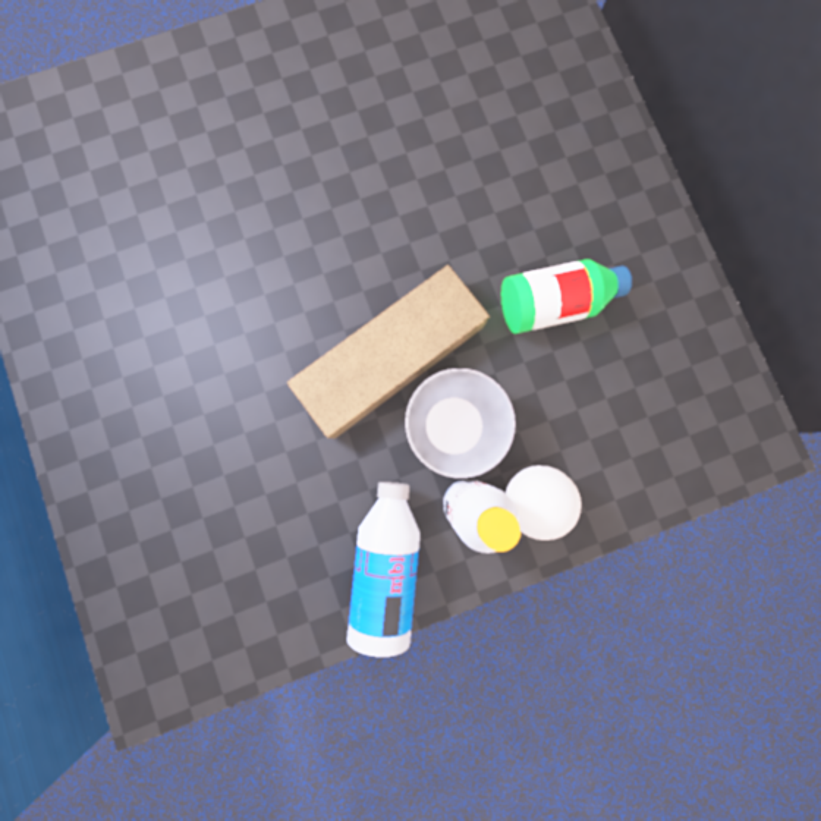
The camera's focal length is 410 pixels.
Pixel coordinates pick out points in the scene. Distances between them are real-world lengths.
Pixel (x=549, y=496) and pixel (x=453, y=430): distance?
about 0.117 m
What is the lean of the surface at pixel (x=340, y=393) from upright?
about 90°
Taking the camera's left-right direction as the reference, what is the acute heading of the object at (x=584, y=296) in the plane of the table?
about 13°
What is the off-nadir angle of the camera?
about 6°
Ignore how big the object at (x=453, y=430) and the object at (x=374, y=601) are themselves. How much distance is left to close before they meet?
about 0.028 m
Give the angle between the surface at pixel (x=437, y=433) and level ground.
about 1°
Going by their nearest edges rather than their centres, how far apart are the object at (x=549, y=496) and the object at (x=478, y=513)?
about 0.006 m
